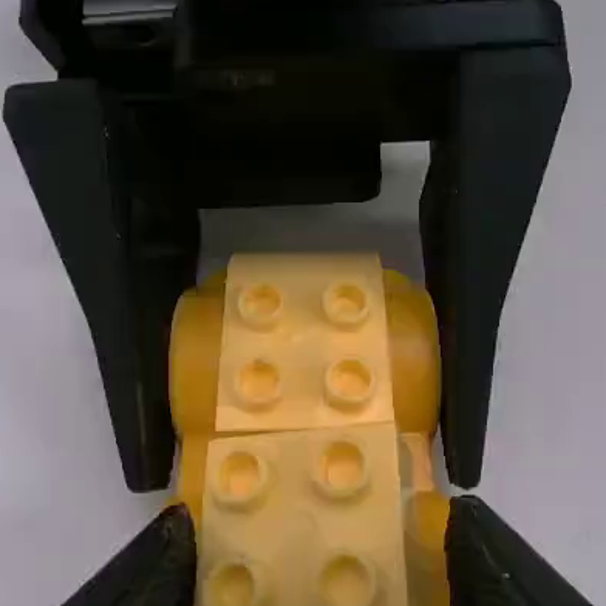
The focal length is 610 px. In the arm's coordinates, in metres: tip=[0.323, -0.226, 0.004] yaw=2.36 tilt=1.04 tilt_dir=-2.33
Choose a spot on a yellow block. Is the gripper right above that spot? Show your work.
Yellow block: pixel (303, 517)
Where the gripper would land: (323, 532)
Offset right in the picture: about -0.004 m
Offset up in the picture: about 0.002 m
Picture right, in the arm's axes = (cos(yaw), sin(yaw)) = (cos(2.36), sin(2.36)) = (-0.710, 0.704)
Picture up, in the arm's axes = (-sin(yaw), cos(yaw)) = (-0.704, -0.710)
Move = offset right * picture right + offset up * picture up = -0.004 * (-0.710, 0.704) + 0.002 * (-0.704, -0.710) = (0.001, -0.004) m
Target = tip + move = (0.323, -0.226) + (0.001, -0.004) = (0.324, -0.230) m
Length of the move = sqrt(0.001^2 + (-0.004)^2) = 0.004 m
Lined up (within 0.02 m)? 0.004 < 0.02, so yes
